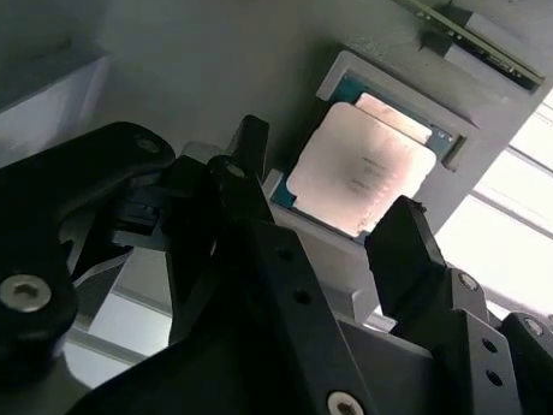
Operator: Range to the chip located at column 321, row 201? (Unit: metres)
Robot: 0.174 m
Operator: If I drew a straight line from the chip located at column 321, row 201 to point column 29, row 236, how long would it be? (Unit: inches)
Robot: 4.5 in
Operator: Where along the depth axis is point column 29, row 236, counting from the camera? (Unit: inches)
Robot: 2.8 in
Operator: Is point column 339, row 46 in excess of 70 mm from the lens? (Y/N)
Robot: Y
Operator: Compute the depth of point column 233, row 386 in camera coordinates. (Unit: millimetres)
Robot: 69 mm
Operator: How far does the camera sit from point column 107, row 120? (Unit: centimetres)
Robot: 17.8 cm
